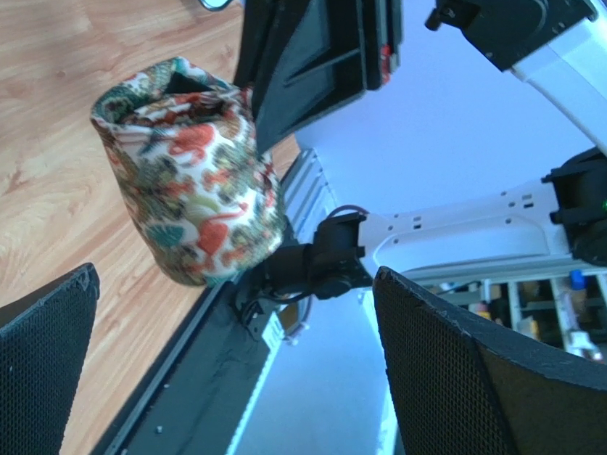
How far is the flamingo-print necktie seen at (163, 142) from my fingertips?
About 2.0 inches.
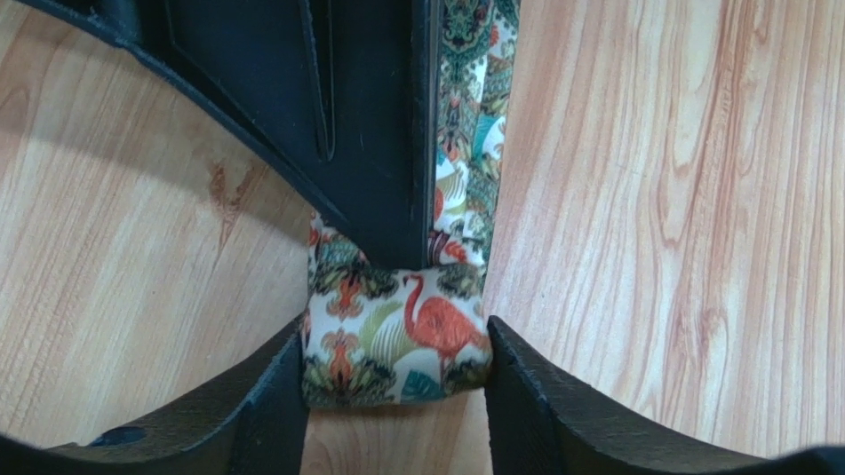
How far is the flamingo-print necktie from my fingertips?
About 1.0 inches.
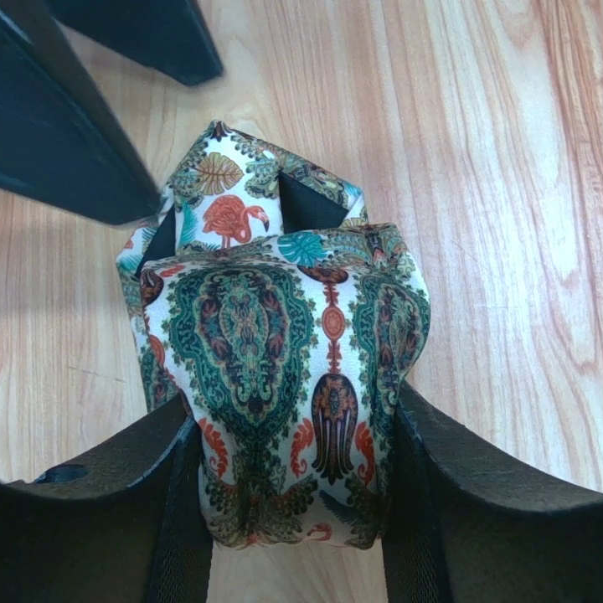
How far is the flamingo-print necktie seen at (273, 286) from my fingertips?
About 1.9 inches.
